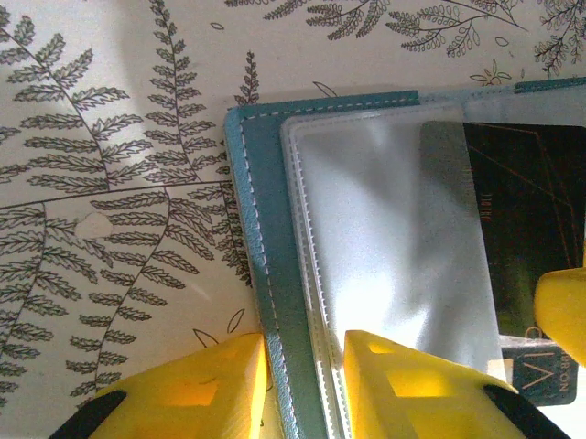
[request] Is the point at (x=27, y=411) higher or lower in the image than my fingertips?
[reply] In the image, the point at (x=27, y=411) appears lower than the fingertips.
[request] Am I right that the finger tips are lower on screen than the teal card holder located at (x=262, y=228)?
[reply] Yes.
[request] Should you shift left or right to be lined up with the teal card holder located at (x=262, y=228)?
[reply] To center on the teal card holder located at (x=262, y=228), the arm must translate left.
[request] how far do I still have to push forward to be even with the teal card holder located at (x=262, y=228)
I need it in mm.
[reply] The teal card holder located at (x=262, y=228) lies ahead of the gripper tips, along the gripper axis, by 12 mm.
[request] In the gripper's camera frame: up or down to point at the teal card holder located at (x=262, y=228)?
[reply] In this camera frame, the fingers aim at the teal card holder located at (x=262, y=228) once they move up.
